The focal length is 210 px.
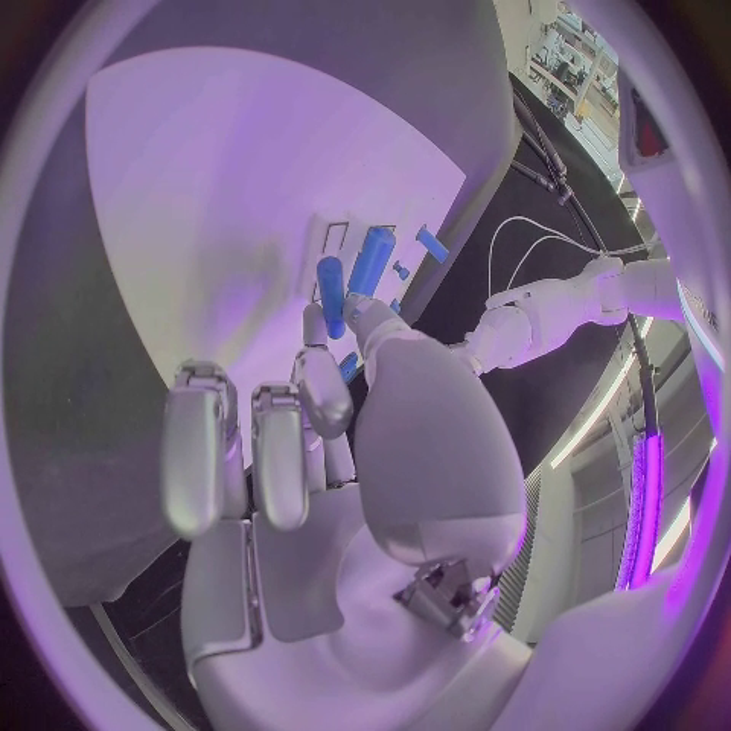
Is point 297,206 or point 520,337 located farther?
point 520,337

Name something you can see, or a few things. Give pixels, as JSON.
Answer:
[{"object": "slim blue pin", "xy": [329, 297]}]

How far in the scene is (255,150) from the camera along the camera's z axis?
0.206 feet

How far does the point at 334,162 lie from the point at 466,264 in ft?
2.171

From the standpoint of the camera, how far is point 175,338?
0.284ft

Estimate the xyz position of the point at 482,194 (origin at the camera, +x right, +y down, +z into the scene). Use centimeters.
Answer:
(29.5, -32.5, 37.3)

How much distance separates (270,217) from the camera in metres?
0.092

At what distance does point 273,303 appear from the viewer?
13.6 centimetres

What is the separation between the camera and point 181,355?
0.312ft

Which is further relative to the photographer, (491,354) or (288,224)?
(491,354)

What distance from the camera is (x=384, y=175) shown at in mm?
131

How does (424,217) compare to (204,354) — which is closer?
(204,354)

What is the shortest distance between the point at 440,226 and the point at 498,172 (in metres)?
0.312

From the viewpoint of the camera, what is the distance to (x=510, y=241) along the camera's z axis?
0.505 m

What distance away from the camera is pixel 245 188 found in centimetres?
7.2

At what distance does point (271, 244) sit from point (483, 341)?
13.41 inches

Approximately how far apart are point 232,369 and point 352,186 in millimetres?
137

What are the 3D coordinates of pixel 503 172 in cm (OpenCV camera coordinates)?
(41.2, -43.6, 39.8)
